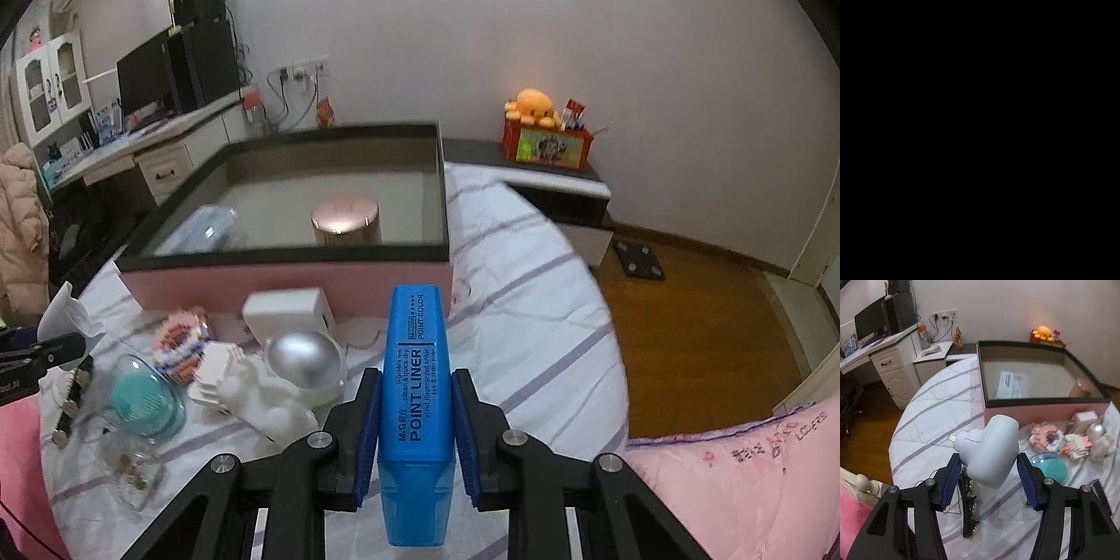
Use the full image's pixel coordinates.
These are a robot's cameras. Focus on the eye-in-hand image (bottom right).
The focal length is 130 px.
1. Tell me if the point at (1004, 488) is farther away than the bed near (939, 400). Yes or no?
No
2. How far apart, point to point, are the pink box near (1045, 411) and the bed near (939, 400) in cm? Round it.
About 19 centimeters
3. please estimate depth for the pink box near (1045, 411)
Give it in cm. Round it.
About 19 centimeters
